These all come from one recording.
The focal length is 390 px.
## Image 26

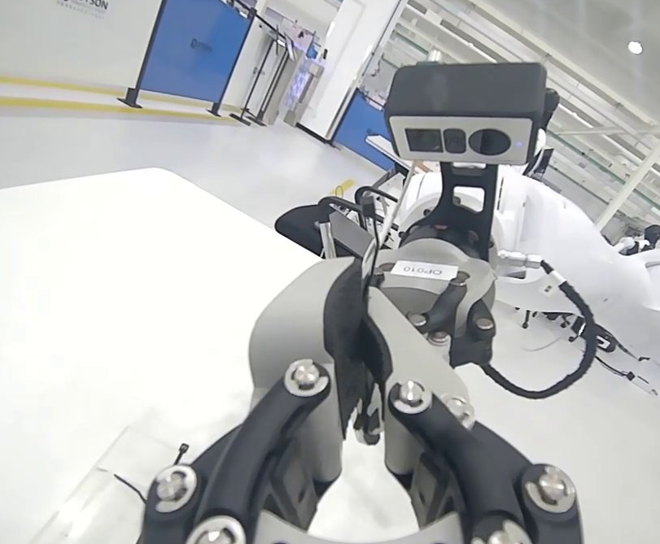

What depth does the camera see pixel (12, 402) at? Depth: 0.250 m.
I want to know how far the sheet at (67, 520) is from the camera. I'd estimate 0.208 m.
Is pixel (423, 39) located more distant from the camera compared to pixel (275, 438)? Yes
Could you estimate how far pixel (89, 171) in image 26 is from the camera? I'd estimate 1.939 m.
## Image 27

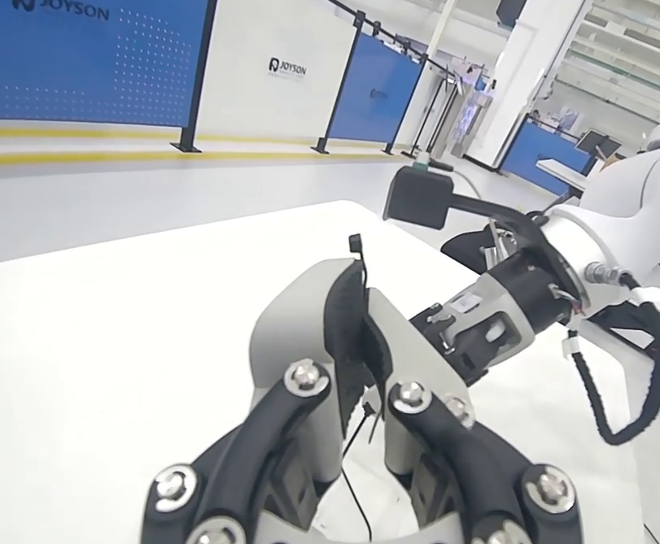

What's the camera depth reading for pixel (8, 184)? It's 1.580 m away.
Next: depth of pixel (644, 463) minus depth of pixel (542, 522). Just about 1.250 m.
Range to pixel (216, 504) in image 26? That's 0.066 m.
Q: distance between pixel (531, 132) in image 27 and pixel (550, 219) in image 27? ~5.362 m
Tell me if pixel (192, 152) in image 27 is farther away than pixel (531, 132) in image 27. No
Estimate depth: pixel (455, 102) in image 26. 0.153 m or so.
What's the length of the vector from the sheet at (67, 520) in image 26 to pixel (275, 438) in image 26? Roughly 0.211 m.
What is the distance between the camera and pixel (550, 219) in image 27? 0.248 m.
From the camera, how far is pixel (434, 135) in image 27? It's about 4.926 m away.
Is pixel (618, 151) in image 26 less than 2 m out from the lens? No
